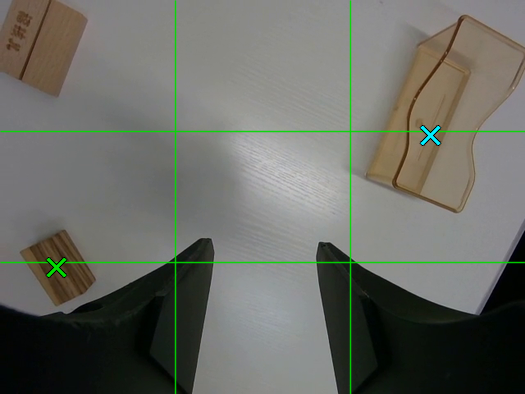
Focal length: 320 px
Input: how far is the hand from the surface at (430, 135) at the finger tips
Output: 29.4cm
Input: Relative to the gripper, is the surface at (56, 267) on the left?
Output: yep
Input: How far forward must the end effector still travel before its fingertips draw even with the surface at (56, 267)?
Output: 6.5cm
